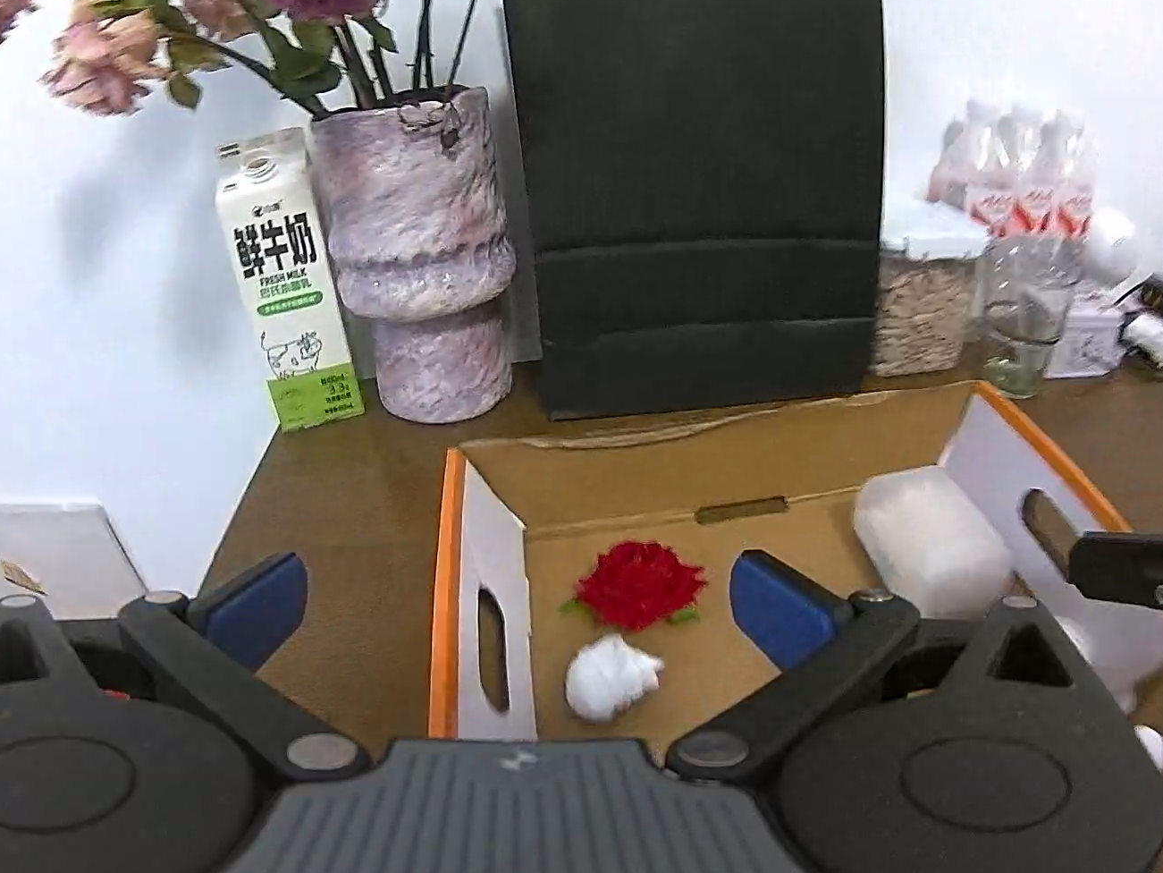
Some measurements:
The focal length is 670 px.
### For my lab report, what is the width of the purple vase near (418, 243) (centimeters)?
My estimate is 12.9 cm.

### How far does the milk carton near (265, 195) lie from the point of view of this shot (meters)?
It's about 0.449 m away.

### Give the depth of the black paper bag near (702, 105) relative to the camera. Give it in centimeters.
About 40.3 cm from the camera.

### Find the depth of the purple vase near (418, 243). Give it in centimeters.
Maybe 43.4 cm.

